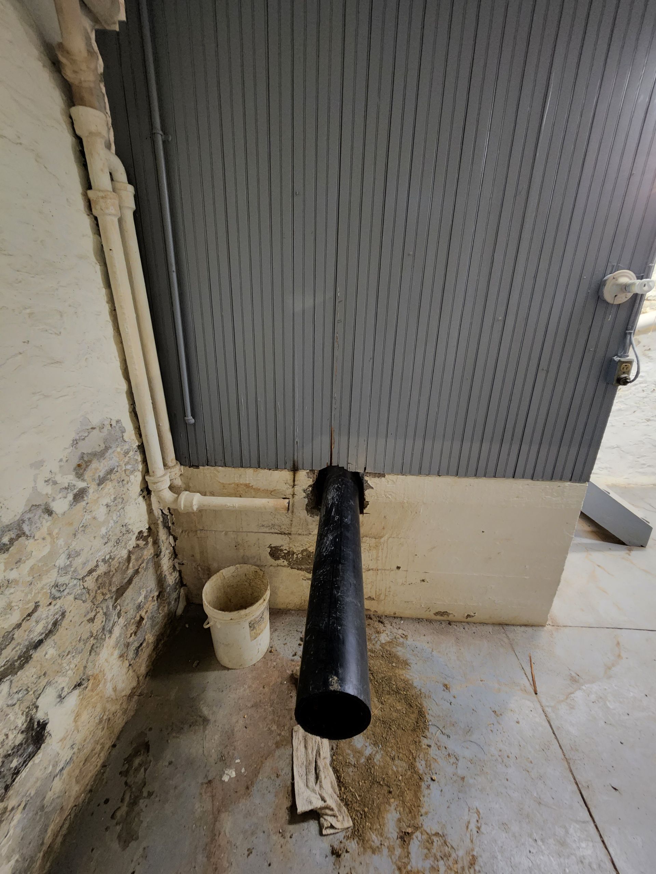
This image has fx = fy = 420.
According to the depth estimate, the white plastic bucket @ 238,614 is 1.74 meters from the camera.
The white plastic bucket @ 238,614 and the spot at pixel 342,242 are 1.53 meters apart.
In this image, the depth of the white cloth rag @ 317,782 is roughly 1.50 meters.
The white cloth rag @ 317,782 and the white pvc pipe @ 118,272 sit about 1.94 meters from each other.
